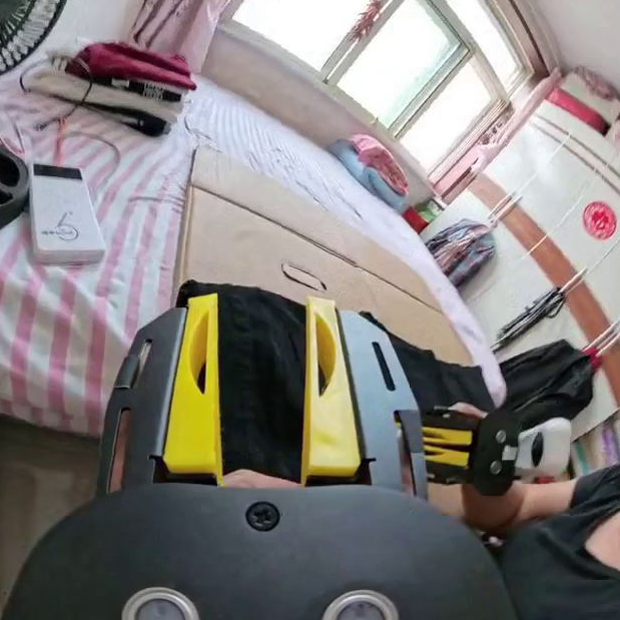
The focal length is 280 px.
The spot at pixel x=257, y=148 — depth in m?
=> 1.6 metres.
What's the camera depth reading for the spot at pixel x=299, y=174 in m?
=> 1.8 metres.
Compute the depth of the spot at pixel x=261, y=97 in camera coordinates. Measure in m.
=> 2.8 metres.
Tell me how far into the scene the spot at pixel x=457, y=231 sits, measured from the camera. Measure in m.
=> 4.0 metres.
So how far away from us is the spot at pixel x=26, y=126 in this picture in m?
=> 0.4 metres.
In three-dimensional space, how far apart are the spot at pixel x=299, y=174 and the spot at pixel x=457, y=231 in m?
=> 3.2 metres.
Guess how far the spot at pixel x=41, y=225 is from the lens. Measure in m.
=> 0.3 metres.
